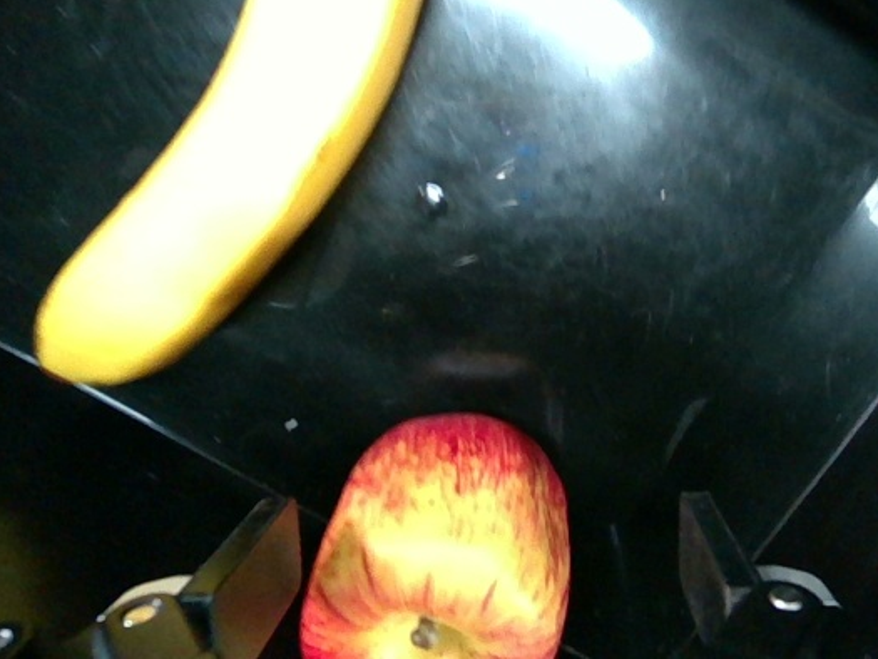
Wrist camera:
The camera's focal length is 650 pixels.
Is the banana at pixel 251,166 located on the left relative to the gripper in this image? Yep.
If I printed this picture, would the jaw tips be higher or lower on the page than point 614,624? Higher.
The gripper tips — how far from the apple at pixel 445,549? 1.9 centimetres.
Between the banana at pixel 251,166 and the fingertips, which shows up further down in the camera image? The fingertips.
